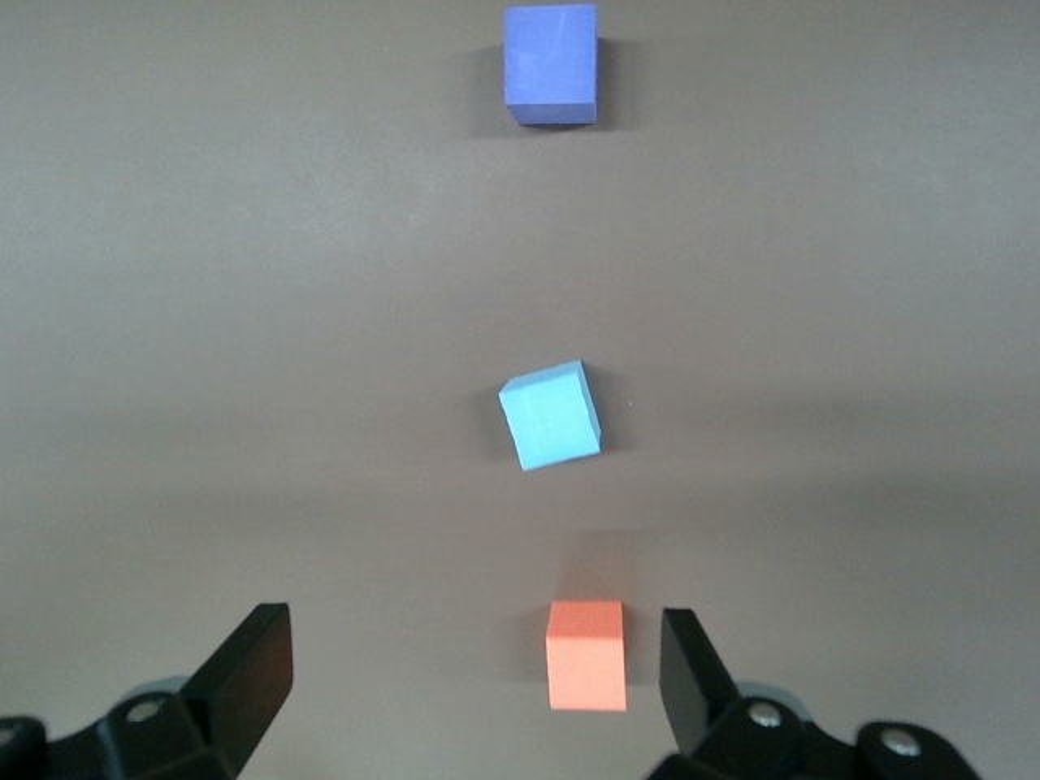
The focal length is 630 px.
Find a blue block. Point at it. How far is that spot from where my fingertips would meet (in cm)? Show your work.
Where the fingertips would meet: pixel (482, 621), depth ≈ 16.4 cm
Blue block: pixel (550, 39), depth ≈ 40.5 cm
Forward = object depth - fingertip depth = 40.5 - 16.4 = 24.1 cm
Right of the fingertips ≈ 2.8 cm
Down from the fingertips ≈ -28.8 cm
Distance = √(forward² + right² + down²) = √(24.1² + 2.8² + (-28.8)²) = 37.7 cm
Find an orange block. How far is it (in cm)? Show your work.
Position in the image: (587, 632)
Opposite edges: (586, 602), (586, 709)
Size in pixels = 709 - 602 = 107 px
Real size ≈ 8.4 cm
Depth = focal length · real size / size in pixels = 630 · 8.4 / 107 = 49.5 cm
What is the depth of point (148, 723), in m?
0.10
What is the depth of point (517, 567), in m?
0.55
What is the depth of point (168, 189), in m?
0.52
